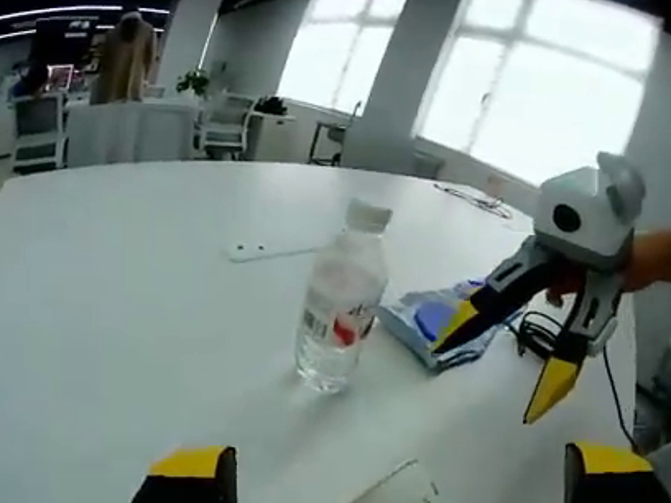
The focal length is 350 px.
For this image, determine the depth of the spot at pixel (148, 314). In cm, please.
approximately 33.7 centimetres
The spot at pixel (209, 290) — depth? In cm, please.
approximately 40.8 centimetres
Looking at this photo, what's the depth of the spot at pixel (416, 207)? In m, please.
approximately 1.079 metres
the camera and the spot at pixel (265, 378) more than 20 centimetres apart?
yes
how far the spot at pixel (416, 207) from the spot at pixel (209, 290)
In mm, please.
approximately 809 millimetres
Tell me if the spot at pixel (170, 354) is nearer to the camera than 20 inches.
yes
